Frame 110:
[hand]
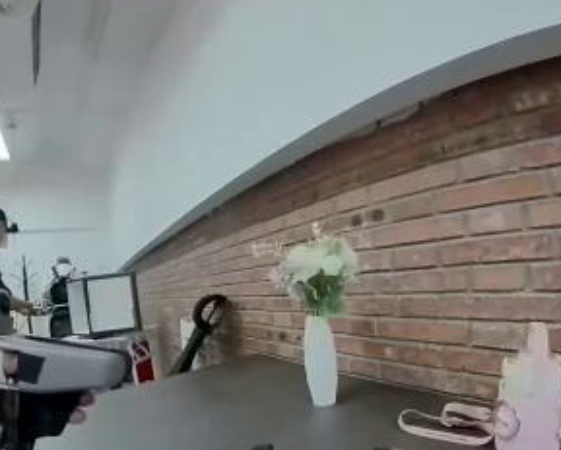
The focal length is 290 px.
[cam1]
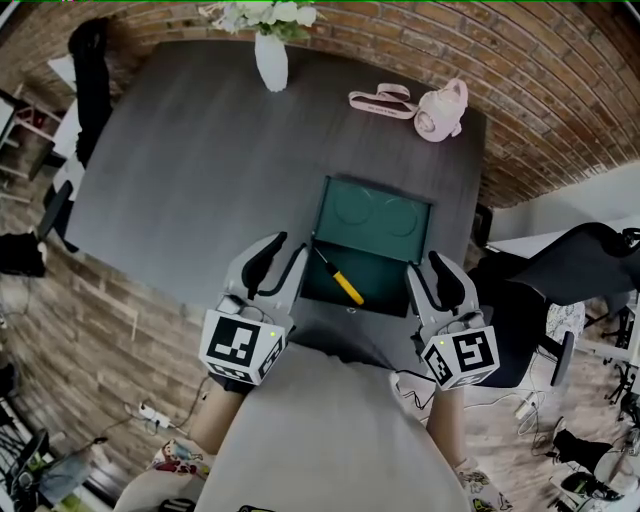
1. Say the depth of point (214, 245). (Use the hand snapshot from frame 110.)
151.8 centimetres.
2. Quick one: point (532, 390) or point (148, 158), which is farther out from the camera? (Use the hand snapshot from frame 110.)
Point (148, 158).
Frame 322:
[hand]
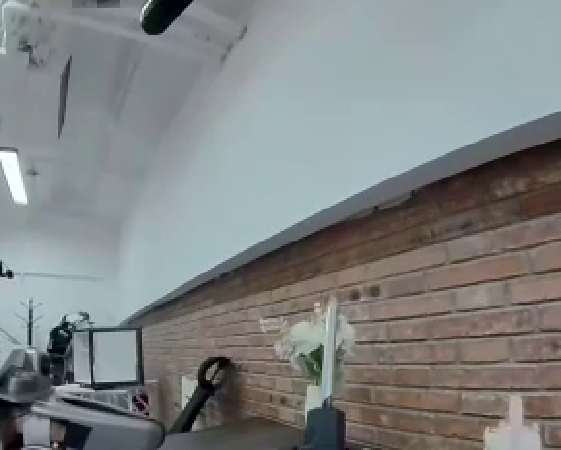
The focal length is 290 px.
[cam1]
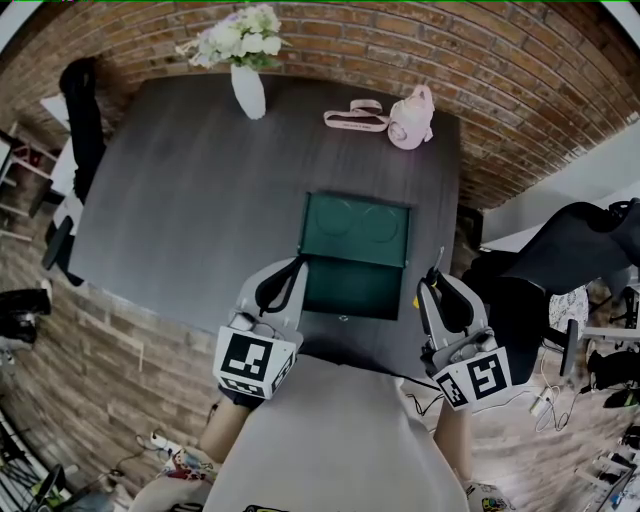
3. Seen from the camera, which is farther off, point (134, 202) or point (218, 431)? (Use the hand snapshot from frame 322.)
Point (134, 202).
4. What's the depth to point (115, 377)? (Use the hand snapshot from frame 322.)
190.7 centimetres.
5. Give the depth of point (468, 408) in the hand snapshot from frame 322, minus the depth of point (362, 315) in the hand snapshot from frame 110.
-27.4 centimetres.
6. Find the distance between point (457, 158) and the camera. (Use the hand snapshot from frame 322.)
55.1 centimetres.
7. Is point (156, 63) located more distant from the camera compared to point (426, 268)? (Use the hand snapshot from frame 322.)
Yes.
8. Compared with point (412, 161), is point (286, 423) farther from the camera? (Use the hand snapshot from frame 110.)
No.
